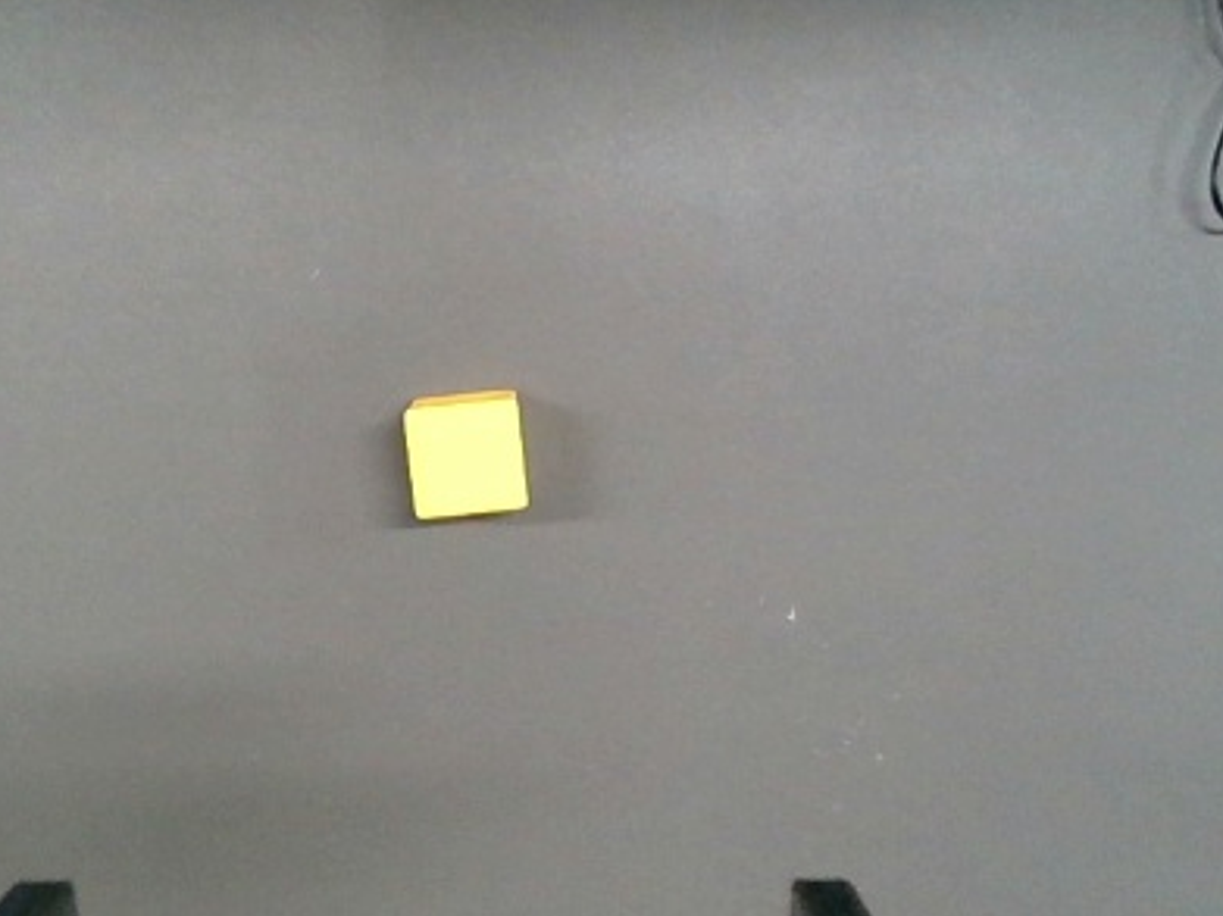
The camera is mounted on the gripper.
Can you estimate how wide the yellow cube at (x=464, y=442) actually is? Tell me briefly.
The true width of the yellow cube at (x=464, y=442) is 5.1 centimetres.
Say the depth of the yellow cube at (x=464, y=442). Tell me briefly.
The z-distance from the camera to the yellow cube at (x=464, y=442) is 53.6 centimetres.
